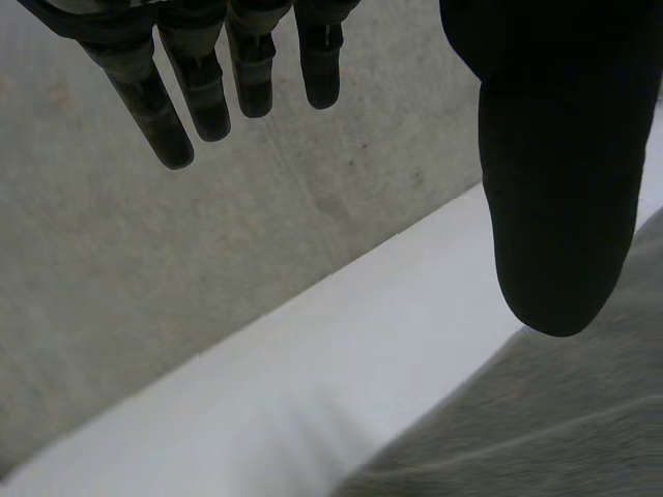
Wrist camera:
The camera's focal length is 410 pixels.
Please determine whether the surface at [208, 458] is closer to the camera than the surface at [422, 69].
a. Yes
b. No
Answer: a
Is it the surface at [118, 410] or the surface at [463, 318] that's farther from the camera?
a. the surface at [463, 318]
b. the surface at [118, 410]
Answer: b
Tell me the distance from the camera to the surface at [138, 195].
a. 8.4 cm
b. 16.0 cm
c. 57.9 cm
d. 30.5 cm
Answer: c
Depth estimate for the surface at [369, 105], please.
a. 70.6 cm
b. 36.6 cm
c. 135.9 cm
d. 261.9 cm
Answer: a
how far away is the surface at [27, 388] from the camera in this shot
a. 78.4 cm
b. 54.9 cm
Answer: b
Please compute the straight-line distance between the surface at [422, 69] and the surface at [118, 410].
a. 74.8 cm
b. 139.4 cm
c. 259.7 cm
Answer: a
